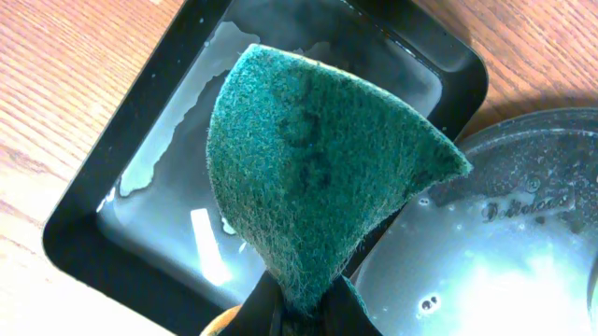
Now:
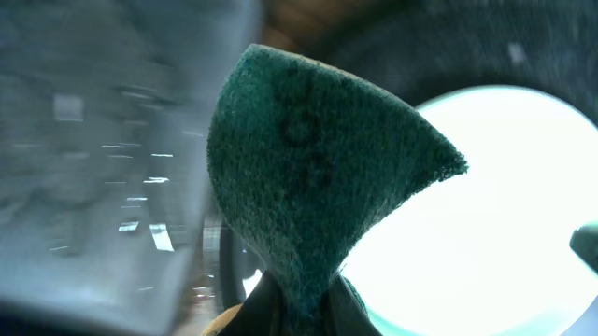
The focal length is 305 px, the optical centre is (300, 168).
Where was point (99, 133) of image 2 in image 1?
hidden
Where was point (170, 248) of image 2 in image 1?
hidden
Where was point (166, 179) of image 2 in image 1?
hidden
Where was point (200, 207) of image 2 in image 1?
hidden
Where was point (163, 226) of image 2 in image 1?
hidden
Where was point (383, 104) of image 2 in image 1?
on the gripper
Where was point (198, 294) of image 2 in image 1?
hidden
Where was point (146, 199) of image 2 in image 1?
hidden
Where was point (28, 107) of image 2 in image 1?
hidden
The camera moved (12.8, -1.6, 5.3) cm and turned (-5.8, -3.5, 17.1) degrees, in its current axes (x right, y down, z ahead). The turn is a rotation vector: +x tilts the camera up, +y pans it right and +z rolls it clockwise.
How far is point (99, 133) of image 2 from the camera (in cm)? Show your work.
In image 1: hidden, so can't triangulate
Depth ≈ 17.9 cm
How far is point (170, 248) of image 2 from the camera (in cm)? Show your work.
In image 1: hidden, so can't triangulate
Depth ≈ 19.7 cm
